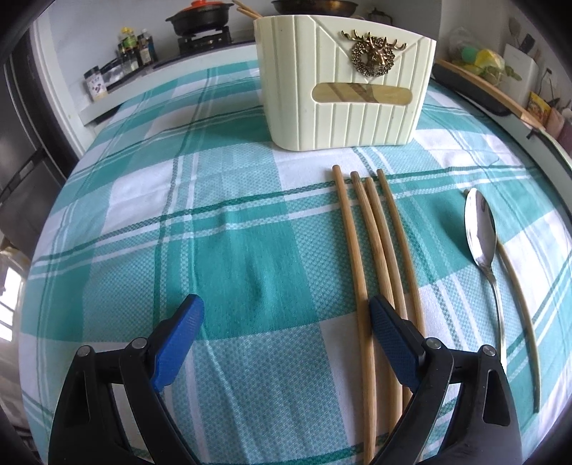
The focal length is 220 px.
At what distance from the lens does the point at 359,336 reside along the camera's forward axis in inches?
4.13

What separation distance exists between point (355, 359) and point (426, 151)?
22.3 cm

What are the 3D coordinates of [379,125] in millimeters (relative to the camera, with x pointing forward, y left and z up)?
(176, -91, 106)

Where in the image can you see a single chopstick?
[522, 304]

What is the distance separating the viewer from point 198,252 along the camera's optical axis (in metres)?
0.14

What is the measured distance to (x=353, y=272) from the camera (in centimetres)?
12.6

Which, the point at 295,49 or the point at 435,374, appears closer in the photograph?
the point at 435,374

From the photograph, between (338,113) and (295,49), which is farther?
(338,113)

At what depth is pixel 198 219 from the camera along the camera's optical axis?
0.513 ft

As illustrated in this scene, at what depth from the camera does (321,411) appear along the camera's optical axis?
0.08 m

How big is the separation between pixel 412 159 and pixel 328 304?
6.76 inches

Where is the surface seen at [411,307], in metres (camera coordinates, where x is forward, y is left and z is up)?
(0.109, -0.074, -0.041)

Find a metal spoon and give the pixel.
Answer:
(482, 233)

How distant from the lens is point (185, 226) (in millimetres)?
153

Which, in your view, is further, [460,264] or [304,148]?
[304,148]

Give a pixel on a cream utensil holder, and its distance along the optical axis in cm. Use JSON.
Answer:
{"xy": [343, 82], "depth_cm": 13.9}

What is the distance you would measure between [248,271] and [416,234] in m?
0.12

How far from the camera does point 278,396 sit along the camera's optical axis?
9.0 cm

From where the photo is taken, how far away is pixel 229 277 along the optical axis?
0.424 ft

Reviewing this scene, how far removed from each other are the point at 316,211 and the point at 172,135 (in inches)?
8.70
